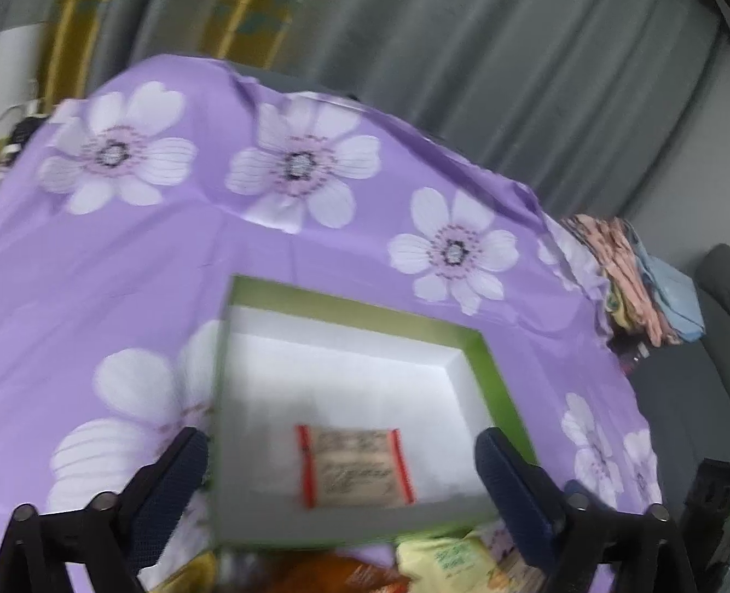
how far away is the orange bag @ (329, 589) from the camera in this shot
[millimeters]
roughly 113 millimeters

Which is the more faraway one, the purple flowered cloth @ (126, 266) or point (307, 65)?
point (307, 65)

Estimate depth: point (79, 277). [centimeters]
roughly 23.8 centimeters

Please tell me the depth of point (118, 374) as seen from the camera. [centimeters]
roughly 20.7 centimeters

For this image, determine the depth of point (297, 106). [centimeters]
roughly 42.9 centimeters

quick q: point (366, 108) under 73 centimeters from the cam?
yes

